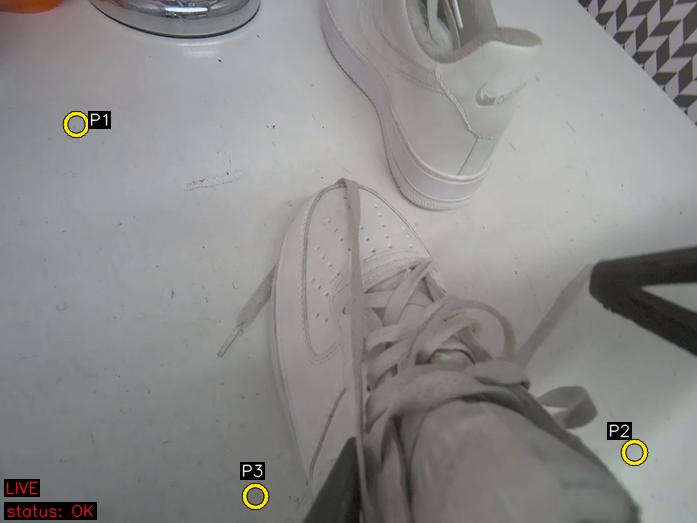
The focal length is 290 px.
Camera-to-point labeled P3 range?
152 mm
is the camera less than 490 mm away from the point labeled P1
yes
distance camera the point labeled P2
175 mm
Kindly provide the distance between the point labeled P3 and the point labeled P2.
248 mm
